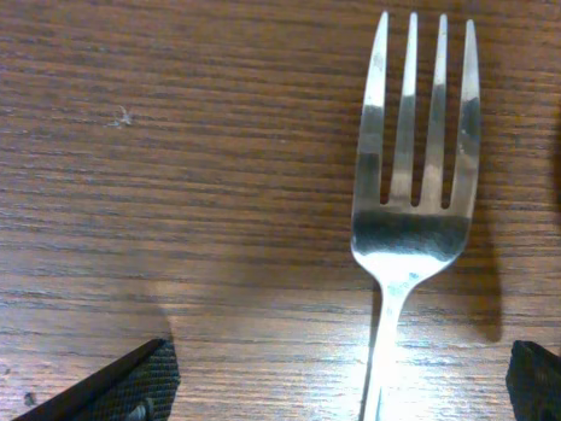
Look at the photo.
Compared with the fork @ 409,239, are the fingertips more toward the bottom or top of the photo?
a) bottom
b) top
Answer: a)
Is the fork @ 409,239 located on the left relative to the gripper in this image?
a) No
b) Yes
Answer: a)
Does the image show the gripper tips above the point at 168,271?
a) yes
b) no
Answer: b)
